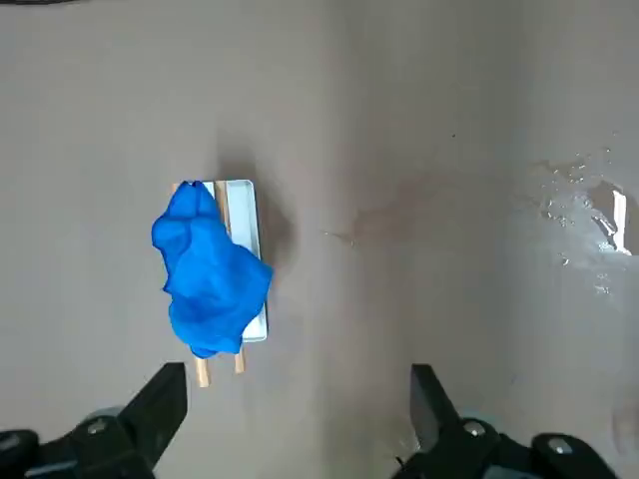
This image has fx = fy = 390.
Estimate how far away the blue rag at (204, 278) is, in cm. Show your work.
Actual span ≈ 15.2 cm
Edge pixels: (158, 220), (244, 327)
Apparent span = √((244 - 158)² + (327 - 220)²) = 137 px
Distance from the camera = focal length × actual span / apparent span = 390 × 15.2 / 137 = 43.3 cm
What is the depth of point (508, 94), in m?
0.548
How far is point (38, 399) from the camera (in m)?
0.593
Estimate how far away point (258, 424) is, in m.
0.617
